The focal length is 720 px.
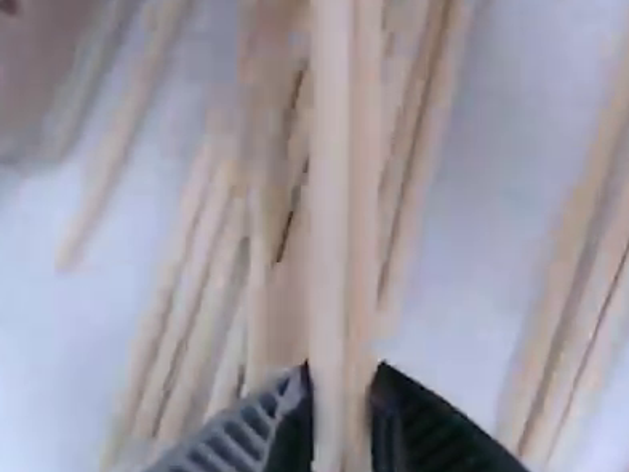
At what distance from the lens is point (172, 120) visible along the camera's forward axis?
18.5cm

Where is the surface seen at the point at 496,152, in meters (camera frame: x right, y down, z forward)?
(0.042, -0.019, 0.163)

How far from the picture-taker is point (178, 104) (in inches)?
7.23

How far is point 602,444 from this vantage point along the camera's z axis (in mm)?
167

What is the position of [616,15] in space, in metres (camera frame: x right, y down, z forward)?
(0.065, -0.047, 0.153)

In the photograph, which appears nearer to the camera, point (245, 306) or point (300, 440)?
point (300, 440)

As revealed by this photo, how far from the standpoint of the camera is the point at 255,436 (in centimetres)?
11.0

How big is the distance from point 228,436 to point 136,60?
0.11m

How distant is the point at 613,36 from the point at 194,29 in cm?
9.7

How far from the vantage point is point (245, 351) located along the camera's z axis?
188mm

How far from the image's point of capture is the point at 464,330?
0.17 meters

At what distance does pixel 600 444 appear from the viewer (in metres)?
0.17

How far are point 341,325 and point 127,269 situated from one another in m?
0.09

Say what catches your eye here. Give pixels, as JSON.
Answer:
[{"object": "chopsticks", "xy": [335, 119]}]

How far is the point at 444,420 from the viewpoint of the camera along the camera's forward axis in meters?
0.11

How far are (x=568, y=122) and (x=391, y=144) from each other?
4.0cm

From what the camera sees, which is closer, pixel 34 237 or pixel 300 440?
pixel 300 440
